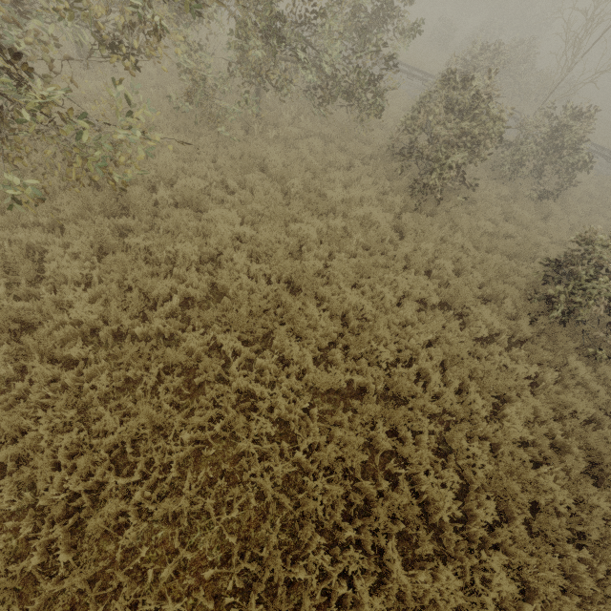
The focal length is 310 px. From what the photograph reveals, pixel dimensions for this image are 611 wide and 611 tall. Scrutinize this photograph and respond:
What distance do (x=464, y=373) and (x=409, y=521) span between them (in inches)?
129

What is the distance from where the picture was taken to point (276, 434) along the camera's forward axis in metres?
5.39

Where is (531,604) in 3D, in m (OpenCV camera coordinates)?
(3.56, 4.71, 4.81)

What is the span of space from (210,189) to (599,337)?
1151 cm

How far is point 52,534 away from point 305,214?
7.96 meters

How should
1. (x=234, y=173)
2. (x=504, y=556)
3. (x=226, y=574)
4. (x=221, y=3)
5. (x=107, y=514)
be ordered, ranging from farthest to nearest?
(x=234, y=173) > (x=221, y=3) > (x=504, y=556) > (x=226, y=574) > (x=107, y=514)

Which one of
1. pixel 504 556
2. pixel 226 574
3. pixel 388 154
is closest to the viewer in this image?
pixel 226 574

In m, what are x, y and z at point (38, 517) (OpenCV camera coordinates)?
(-3.52, 2.80, 4.03)

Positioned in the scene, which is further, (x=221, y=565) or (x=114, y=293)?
(x=114, y=293)

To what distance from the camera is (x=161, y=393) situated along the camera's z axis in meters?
5.04

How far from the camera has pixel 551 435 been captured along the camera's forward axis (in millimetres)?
6805

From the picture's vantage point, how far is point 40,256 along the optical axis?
6.13 meters

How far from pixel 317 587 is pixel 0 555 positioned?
3.99 metres

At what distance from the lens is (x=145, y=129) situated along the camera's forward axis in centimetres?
528

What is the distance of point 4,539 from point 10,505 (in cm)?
39

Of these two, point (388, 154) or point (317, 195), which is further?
point (388, 154)

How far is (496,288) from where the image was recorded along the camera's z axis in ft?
28.6

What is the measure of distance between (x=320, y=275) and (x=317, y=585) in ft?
18.1

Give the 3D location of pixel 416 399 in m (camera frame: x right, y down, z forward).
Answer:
(2.31, 1.95, 6.34)

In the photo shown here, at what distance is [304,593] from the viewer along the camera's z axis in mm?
4066

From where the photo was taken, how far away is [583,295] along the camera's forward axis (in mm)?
7695

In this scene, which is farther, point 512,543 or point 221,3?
point 221,3

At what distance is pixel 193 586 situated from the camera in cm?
403
